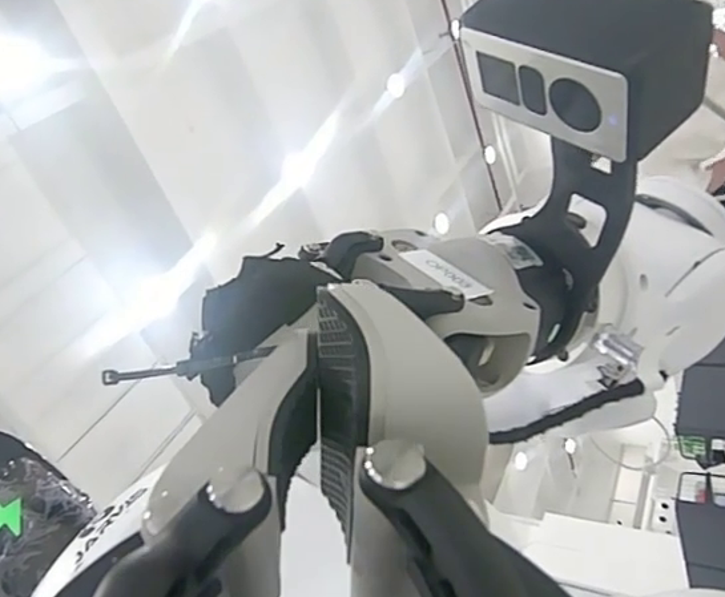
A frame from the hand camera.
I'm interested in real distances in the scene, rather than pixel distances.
range the point at (4, 580) to the point at (181, 563) ... 59 cm
range the point at (67, 330) to the point at (73, 298) ... 30 cm
range the point at (637, 563) to the point at (280, 440) ... 632 cm
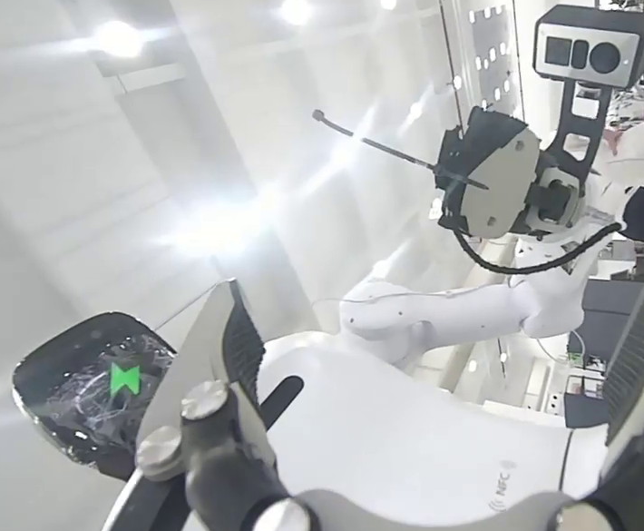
range the point at (299, 408) to the point at (573, 99) ... 36 cm
range the point at (154, 308) to the point at (268, 192) ... 195 cm
range the point at (155, 68) to the point at (377, 365) ... 581 cm
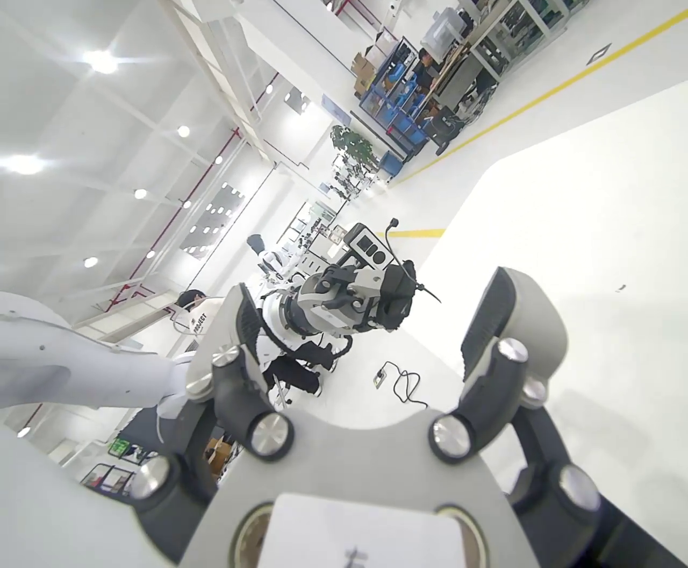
range the point at (108, 144) to the point at (344, 92) ... 443 cm
range the point at (363, 25) to the point at (276, 107) ... 274 cm
range the point at (465, 116) to the point at (573, 114) ... 219 cm
